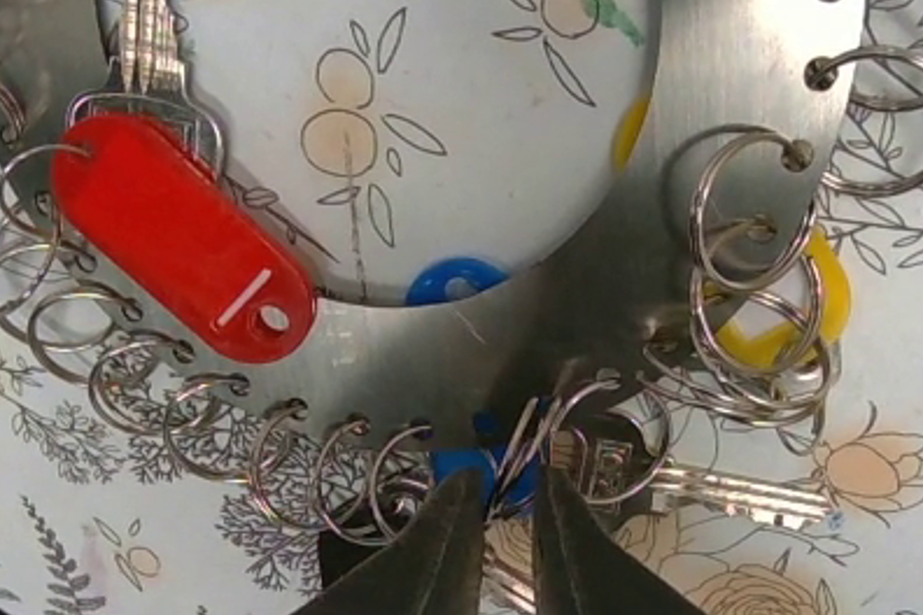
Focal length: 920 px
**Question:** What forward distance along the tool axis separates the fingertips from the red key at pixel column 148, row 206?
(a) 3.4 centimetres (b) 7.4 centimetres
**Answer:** a

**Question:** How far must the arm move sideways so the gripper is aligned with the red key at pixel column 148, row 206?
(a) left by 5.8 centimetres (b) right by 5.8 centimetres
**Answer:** a

